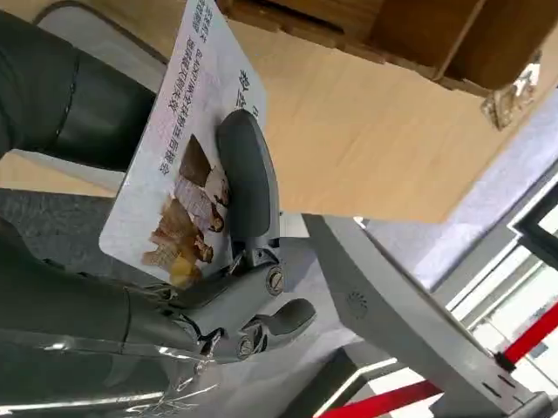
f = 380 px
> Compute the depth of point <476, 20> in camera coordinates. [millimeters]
190 mm, roughly.
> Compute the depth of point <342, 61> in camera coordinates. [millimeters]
310 mm, roughly.
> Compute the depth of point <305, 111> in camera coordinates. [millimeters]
321 mm, roughly.
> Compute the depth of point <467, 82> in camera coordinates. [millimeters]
196 mm, roughly.
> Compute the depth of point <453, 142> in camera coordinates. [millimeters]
484 mm, roughly.
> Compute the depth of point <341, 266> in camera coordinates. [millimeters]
1427 mm, roughly.
